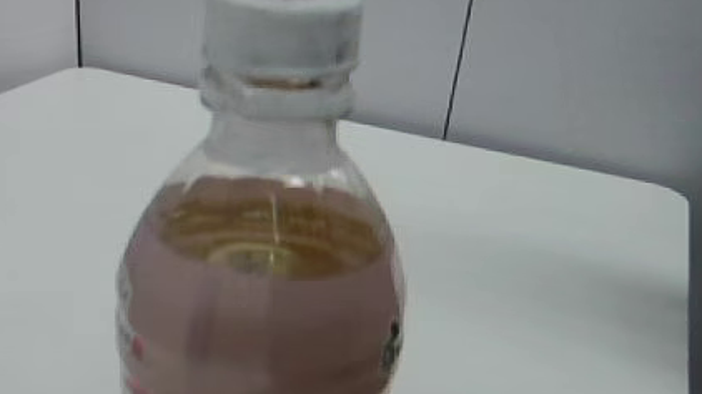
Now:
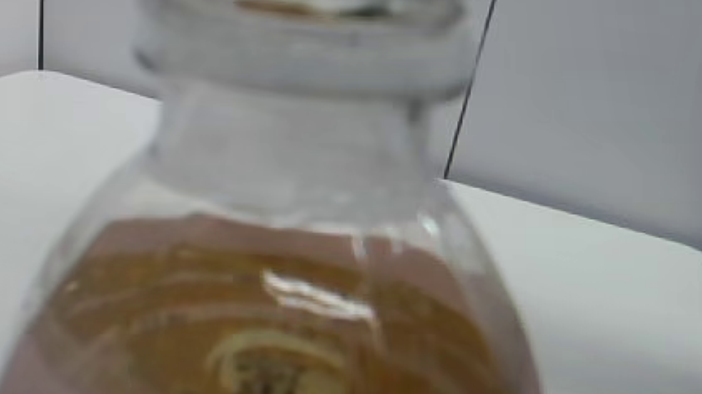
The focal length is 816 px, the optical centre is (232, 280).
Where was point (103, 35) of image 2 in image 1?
[136, 32]
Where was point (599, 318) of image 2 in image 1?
[570, 247]
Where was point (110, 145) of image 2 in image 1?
[148, 128]
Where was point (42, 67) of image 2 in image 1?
[82, 64]
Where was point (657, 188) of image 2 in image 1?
[629, 135]
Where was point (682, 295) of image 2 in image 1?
[647, 225]
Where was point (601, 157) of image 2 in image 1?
[578, 111]
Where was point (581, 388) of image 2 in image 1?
[547, 302]
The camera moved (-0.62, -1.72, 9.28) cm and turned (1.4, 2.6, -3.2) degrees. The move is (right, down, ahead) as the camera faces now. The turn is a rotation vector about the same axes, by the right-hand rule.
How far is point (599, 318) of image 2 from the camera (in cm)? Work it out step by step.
Same point in image 1: (570, 247)
Lens distortion: small
Without the rotation = (570, 247) rotated by (-1.4, -2.6, 3.2) degrees = (528, 285)
Parallax in x = 528 - 599 = -71 px
Pixels from centre = 528 - 232 = 296 px
Depth = (focal length × move right - pixels from centre × move ahead) / parallax = (816 × (-0.62) - 296 × 9.28) / (-71) = (-505.92 - 2746.88) / (-71) = -3252.8 / (-71) = 45.8 cm
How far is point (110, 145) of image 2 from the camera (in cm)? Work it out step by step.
Same point in image 1: (148, 128)
Lens distortion: small
Without the rotation = (148, 128) rotated by (-1.4, -2.6, 3.2) degrees = (119, 142)
Parallax in x = 119 - 110 = 9 px, too small to triangulate
Depth by eye ≈ 58.9 cm
